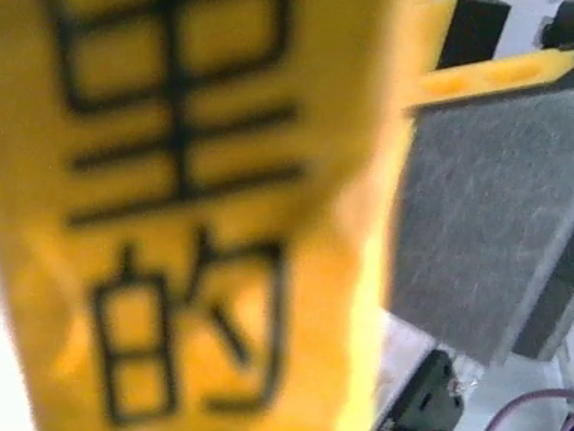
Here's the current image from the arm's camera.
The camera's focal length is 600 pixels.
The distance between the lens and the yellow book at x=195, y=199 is 0.045 m.
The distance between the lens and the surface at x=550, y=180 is 0.108 m.
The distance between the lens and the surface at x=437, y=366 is 0.452 m.
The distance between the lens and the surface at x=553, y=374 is 0.667 m.
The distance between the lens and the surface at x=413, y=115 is 0.106 m.
